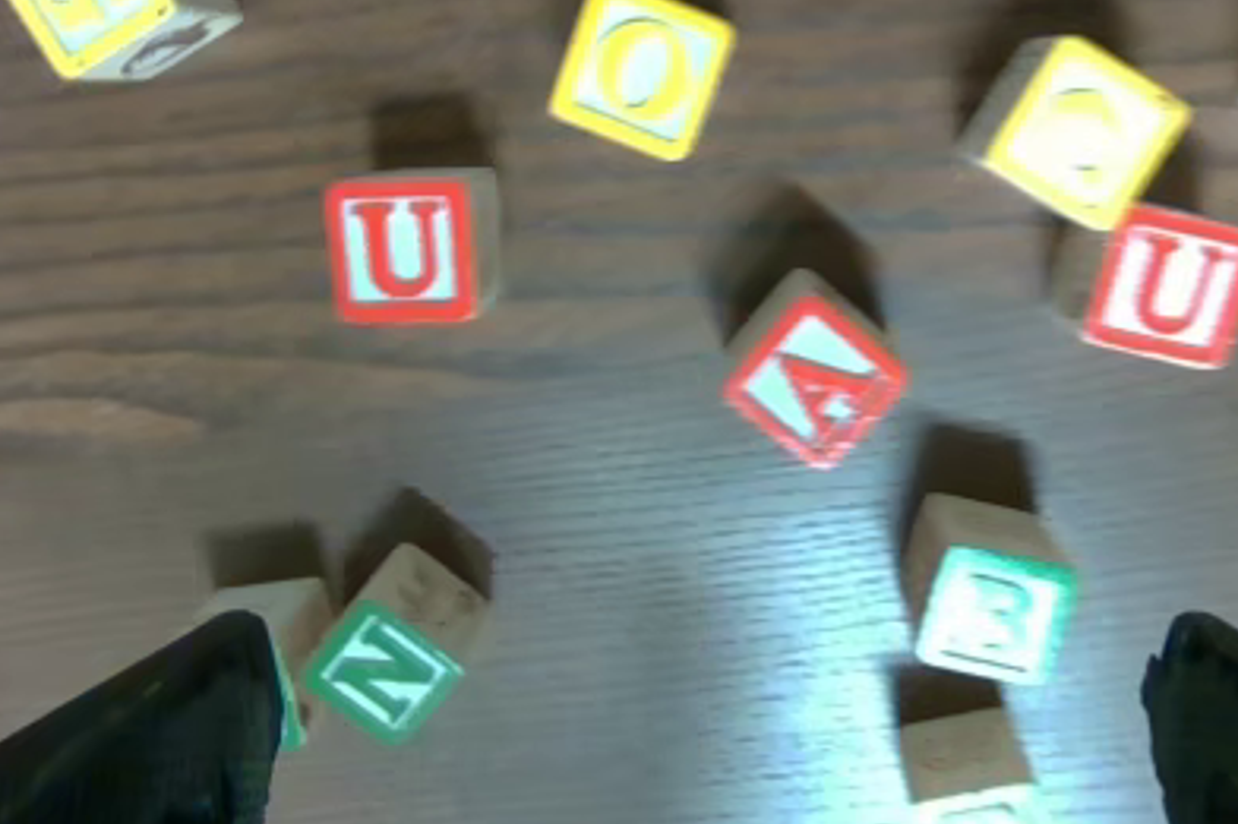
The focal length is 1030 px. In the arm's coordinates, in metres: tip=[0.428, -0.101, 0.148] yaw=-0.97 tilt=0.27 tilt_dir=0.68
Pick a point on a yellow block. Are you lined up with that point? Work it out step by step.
Yellow block: at (652, 45)
Going straight down, the gripper lands at: (715, 327)
Gap right in the image ≈ -0.013 m
Gap up in the image ≈ 0.065 m
Image right, in the arm's axes = (cos(yaw), sin(yaw)) = (cos(-0.97), sin(-0.97)) = (0.565, -0.825)
Image up, in the arm's axes = (-sin(yaw), cos(yaw)) = (0.825, 0.565)
Move = gap right × image right + gap up × image up = -0.013 × (0.565, -0.825) + 0.065 × (0.825, 0.565) = (0.046, 0.047) m
Goal = tip + move = (0.428, -0.101) + (0.046, 0.047) = (0.474, -0.054) m
Distance to move = √(0.046² + 0.047²) = 0.066 m
Lined up (within 0.02 m)? 0.066 ≥ 0.02, so no
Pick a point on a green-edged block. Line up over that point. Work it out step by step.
Green-edged block: at (386, 674)
Going straight down, the gripper lands at: (715, 327)
Gap right in the image ≈ -0.075 m
Gap up in the image ≈ -0.079 m
Image right, in the arm's axes = (cos(yaw), sin(yaw)) = (cos(-0.97), sin(-0.97)) = (0.565, -0.825)
Image up, in the arm's axes = (-sin(yaw), cos(yaw)) = (0.825, 0.565)
Move = gap right × image right + gap up × image up = -0.075 × (0.565, -0.825) + (-0.079) × (0.825, 0.565) = (-0.108, 0.017) m
Goal = tip + move = (0.428, -0.101) + (-0.108, 0.017) = (0.320, -0.084) m
Distance to move = √((-0.108)² + 0.017²) = 0.109 m
Lined up to begin with (within 0.02 m)? 0.109 ≥ 0.02, so no
